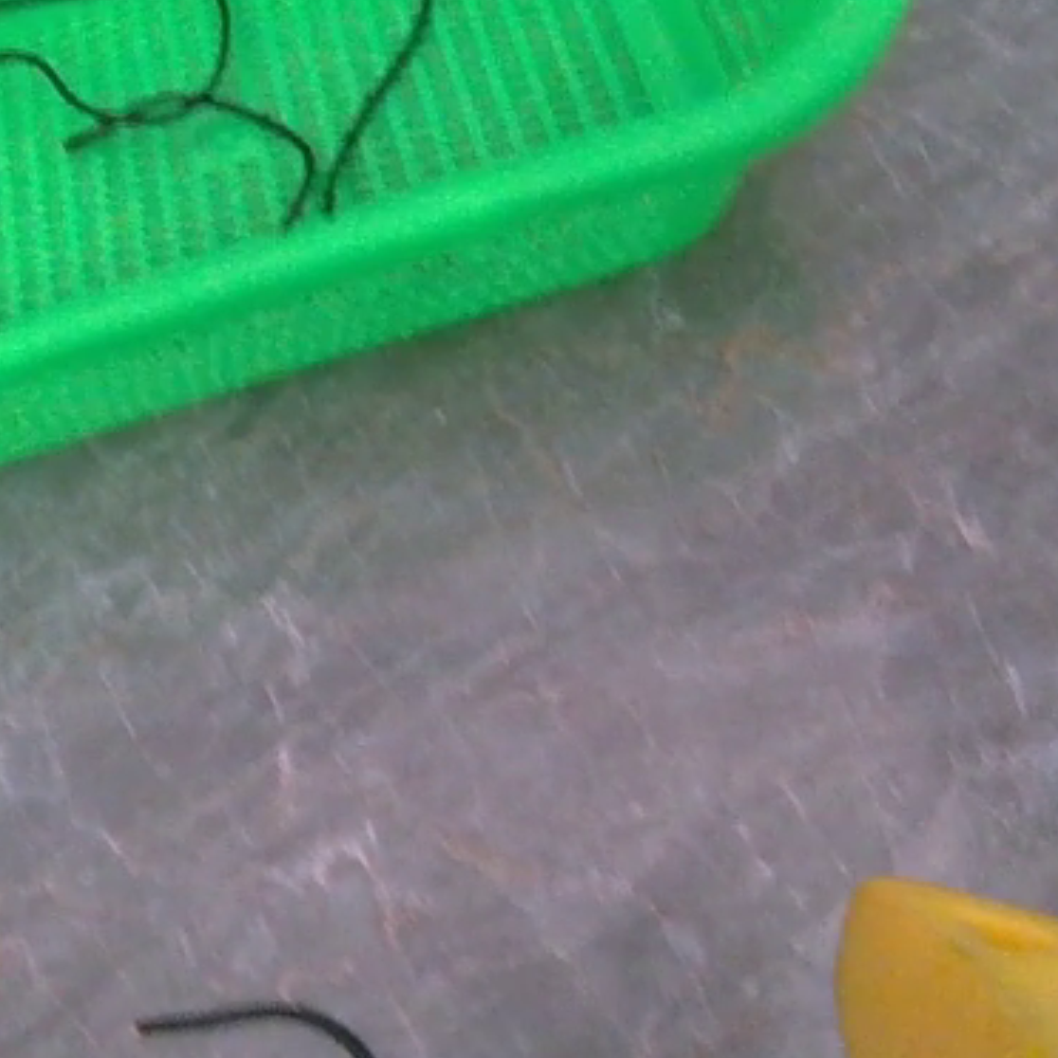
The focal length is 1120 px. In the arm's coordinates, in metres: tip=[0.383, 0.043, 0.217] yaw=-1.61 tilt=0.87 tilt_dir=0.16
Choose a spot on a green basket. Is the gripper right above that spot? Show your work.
Green basket: pixel (658, 9)
Spot straight below the gripper: (600, 957)
Gap right in the picture ≈ 0.039 m
Gap up in the picture ≈ 0.288 m
Picture right, in the arm's axes = (cos(yaw), sin(yaw)) = (cos(-1.61), sin(-1.61)) = (-0.039, -0.999)
Picture up, in the arm's axes = (-sin(yaw), cos(yaw)) = (0.999, -0.039)
Move = gap right × picture right + gap up × picture up = 0.039 × (-0.039, -0.999) + 0.288 × (0.999, -0.039) = (0.286, -0.050) m
Target = tip + move = (0.383, 0.043) + (0.286, -0.050) = (0.669, -0.007) m
Distance to move = √(0.286² + (-0.050)²) = 0.290 m
Lined up (within 0.02 m)? 0.290 ≥ 0.02, so no
